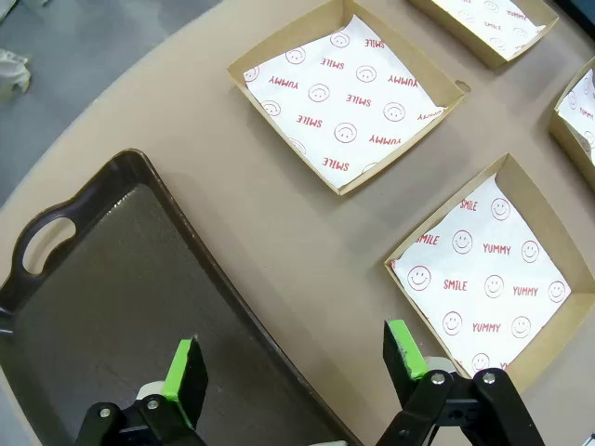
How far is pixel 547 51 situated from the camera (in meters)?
0.253

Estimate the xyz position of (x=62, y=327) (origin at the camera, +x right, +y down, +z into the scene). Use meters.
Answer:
(-0.223, 0.095, 0.256)

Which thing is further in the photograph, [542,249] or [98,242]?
[98,242]

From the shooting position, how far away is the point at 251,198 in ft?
0.848

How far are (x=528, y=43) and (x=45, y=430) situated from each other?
2.098 ft

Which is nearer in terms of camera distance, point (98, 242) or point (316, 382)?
point (316, 382)

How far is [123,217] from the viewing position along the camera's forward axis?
0.872ft

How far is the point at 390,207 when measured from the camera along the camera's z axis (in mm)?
246

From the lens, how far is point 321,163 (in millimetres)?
256

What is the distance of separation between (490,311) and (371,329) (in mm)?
96

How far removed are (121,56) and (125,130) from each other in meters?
1.106

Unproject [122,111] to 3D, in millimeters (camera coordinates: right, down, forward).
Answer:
(-173, -115, 290)

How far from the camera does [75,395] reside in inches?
9.59

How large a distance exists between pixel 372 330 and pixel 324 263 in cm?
6.0

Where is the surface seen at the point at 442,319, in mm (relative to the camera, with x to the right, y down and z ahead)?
(109, 68, 228)

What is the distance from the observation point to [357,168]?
253mm

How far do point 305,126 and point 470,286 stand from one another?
18.0cm

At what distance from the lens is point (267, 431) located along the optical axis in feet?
0.732

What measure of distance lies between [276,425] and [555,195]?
0.299 metres

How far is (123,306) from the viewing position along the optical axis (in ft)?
0.827
